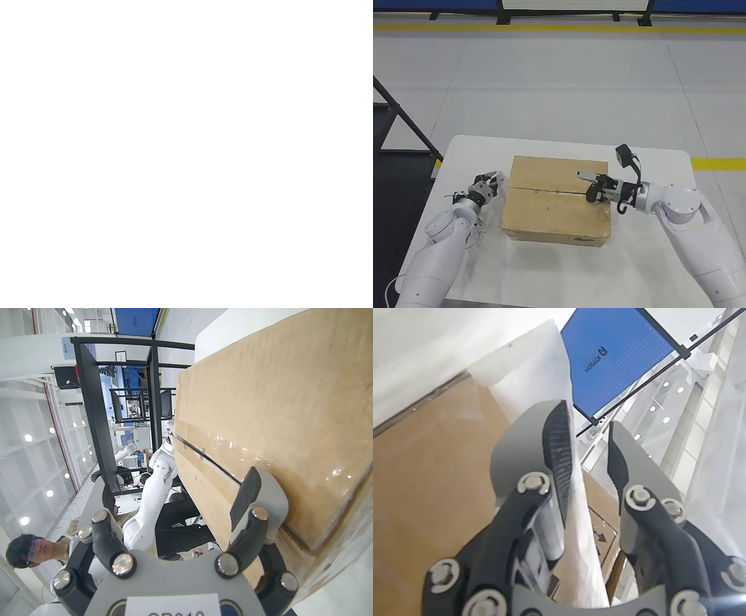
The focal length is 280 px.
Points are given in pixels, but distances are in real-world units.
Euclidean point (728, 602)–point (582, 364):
299 cm
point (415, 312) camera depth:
10 cm
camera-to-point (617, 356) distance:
254 cm
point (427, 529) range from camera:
15 cm
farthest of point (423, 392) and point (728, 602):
point (423, 392)
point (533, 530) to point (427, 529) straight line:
9 cm
